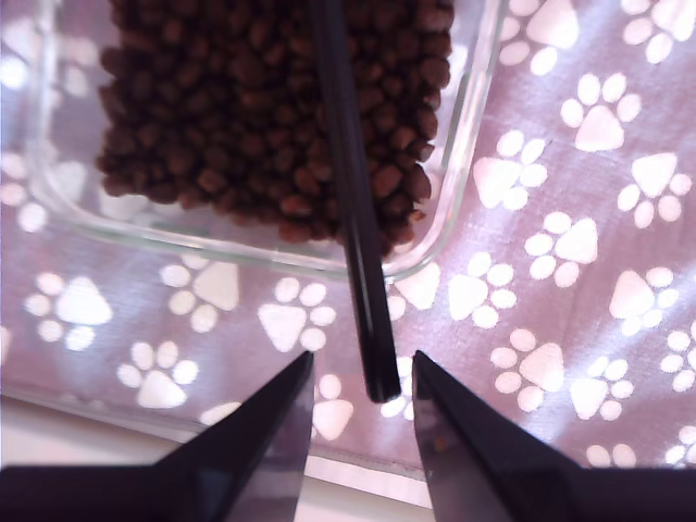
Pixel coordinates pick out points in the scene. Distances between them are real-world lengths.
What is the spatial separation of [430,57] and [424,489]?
0.606 feet

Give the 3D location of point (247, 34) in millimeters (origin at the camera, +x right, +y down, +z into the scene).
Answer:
(-33, -71, 153)

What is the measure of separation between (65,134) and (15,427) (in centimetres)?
12.3

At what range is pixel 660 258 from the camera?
21.4cm

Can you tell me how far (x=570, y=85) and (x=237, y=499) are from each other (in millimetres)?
193

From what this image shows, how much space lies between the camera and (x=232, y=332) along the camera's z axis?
0.671 ft

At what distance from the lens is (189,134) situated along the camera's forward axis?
0.155 meters

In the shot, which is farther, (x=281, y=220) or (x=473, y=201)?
(x=473, y=201)

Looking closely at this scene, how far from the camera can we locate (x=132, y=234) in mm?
140

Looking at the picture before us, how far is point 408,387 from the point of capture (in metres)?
0.217

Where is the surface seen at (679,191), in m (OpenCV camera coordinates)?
(0.137, -0.030, 0.210)

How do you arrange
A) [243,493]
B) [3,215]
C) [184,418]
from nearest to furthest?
[243,493], [3,215], [184,418]

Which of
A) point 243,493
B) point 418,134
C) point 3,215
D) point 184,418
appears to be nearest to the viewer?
point 243,493

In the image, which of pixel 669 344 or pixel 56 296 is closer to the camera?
pixel 56 296

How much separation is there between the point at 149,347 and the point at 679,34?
249 millimetres

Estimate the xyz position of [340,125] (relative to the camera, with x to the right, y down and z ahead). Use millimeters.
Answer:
(-4, -37, 130)

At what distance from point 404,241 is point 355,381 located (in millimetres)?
89

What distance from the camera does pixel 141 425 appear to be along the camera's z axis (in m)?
0.211

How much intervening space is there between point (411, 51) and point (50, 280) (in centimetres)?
16.0

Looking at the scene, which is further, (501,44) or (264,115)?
(501,44)

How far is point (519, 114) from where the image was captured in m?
0.198

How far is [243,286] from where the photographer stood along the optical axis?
0.660ft

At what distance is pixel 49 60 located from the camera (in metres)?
0.128
